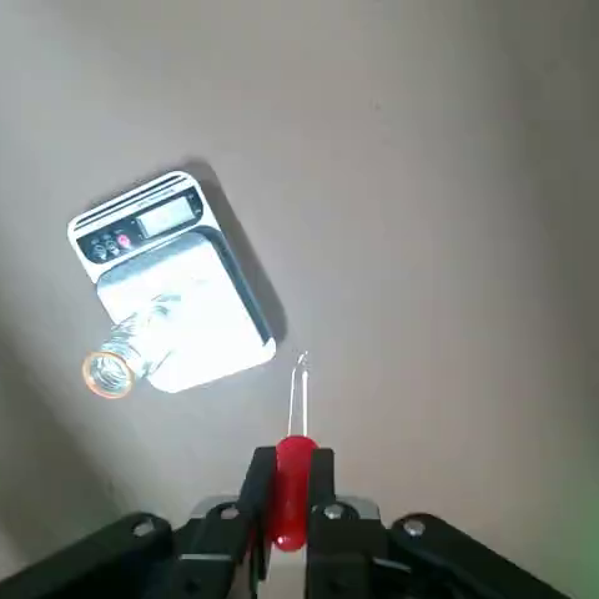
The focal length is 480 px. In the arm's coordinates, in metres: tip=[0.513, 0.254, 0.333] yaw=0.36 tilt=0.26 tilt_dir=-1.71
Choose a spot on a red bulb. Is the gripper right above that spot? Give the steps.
Red bulb: pixel (290, 507)
Where the gripper would land: (356, 244)
Error right in the picture ≈ 0.004 m
Error up in the picture ≈ 0.009 m, ignoring height (the point only appears below the landing spot because of the viewpoint)
Picture right, in the arm's axes = (cos(yaw), sin(yaw)) = (cos(0.36), sin(0.36)) = (0.936, 0.352)
Picture up, in the arm's axes = (-sin(yaw), cos(yaw)) = (-0.352, 0.936)
Move = error right × picture right + error up × picture up = 0.004 × (0.936, 0.352) + 0.009 × (-0.352, 0.936) = (0.001, 0.010) m
Goal = tip + move = (0.513, 0.254) + (0.001, 0.010) = (0.514, 0.264) m
Length of the move = √(0.001² + 0.010²) = 0.010 m
Lined up (within 0.02 m)? 0.010 < 0.02, so yes
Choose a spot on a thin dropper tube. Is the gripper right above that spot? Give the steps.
Thin dropper tube: pixel (297, 401)
Where the gripper would land: (356, 244)
Error right in the picture ≈ -0.062 m
Error up in the picture ≈ -0.176 m
Picture right, in the arm's axes = (cos(yaw), sin(yaw)) = (cos(0.36), sin(0.36)) = (0.936, 0.352)
Picture up, in the arm's axes = (-sin(yaw), cos(yaw)) = (-0.352, 0.936)
Move = error right × picture right + error up × picture up = -0.062 × (0.936, 0.352) + (-0.176) × (-0.352, 0.936) = (0.004, -0.187) m
Goal = tip + move = (0.513, 0.254) + (0.004, -0.187) = (0.517, 0.067) m
Length of the move = √(0.004² + (-0.187)²) = 0.187 m
Lined up (within 0.02 m)? 0.187 ≥ 0.02, so no
